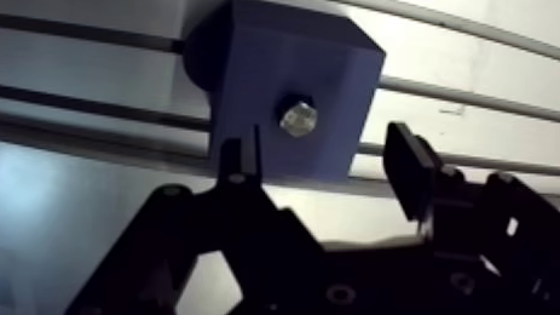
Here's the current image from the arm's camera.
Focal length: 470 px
From the small bolt @ [298, 121], how far is the dark blue block @ [275, 55]?
About 0.033 metres, straight-line.

For a two-finger grasp, how wide is the small bolt @ [298, 121]?
Close to 0.016 metres.

How far does the dark blue block lie from the point of view of this shot?
Depth: 0.211 metres.

